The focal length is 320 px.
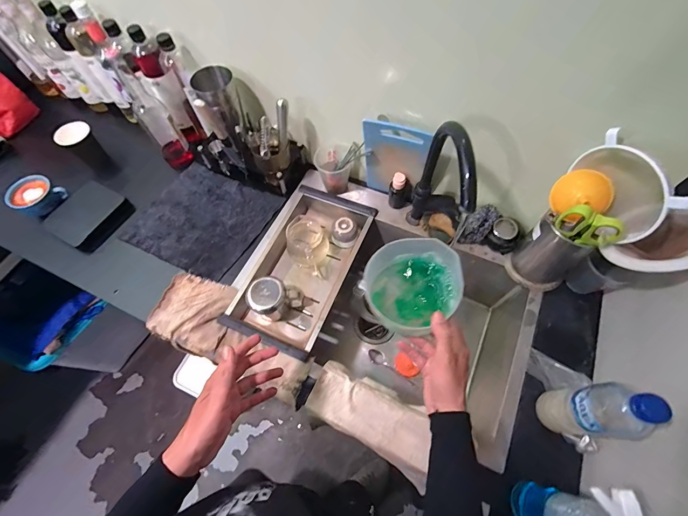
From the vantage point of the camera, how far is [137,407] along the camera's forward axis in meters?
1.474

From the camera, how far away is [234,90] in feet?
2.216

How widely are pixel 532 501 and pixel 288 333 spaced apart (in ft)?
1.622

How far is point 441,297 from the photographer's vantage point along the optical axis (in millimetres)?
518

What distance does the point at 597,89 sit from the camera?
661 mm

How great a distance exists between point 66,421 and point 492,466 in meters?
1.775

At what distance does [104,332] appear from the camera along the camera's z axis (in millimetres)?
1562

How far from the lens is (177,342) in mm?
657

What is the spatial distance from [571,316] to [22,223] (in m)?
1.247

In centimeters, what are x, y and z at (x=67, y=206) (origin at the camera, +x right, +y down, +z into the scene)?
(-68.6, -12.6, 79.9)

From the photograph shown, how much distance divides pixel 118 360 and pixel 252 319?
49.39 inches

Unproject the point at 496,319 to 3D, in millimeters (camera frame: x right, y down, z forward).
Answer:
(376, 152, 792)

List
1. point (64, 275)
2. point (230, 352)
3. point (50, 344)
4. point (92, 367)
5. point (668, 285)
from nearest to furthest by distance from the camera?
1. point (230, 352)
2. point (668, 285)
3. point (64, 275)
4. point (50, 344)
5. point (92, 367)

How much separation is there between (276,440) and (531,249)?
50.33 inches

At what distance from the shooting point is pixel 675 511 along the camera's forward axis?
1.166 ft

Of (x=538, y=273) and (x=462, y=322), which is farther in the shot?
(x=462, y=322)

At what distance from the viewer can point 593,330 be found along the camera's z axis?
613 millimetres

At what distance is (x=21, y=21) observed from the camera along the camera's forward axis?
0.803 meters

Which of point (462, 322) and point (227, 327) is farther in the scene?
point (462, 322)

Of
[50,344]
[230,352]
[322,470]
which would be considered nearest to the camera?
[230,352]

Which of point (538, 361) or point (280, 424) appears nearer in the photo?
point (538, 361)

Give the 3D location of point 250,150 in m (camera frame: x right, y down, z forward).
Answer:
(-0.219, -0.252, 0.755)

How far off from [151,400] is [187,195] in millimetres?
1152
